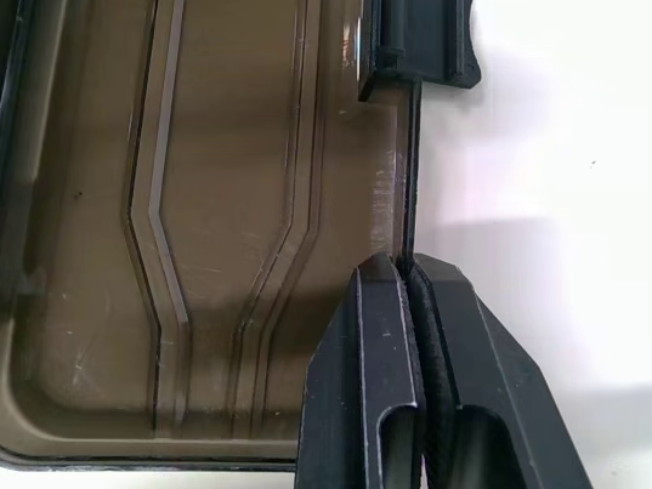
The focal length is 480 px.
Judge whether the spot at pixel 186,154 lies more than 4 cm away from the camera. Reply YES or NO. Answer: YES
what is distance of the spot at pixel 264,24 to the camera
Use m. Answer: 0.114 m
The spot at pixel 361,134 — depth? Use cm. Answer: 10.9 cm
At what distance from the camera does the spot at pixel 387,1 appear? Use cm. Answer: 10.4 cm
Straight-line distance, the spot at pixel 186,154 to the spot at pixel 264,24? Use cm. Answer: 3.7 cm
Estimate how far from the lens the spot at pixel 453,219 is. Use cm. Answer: 11.9 cm
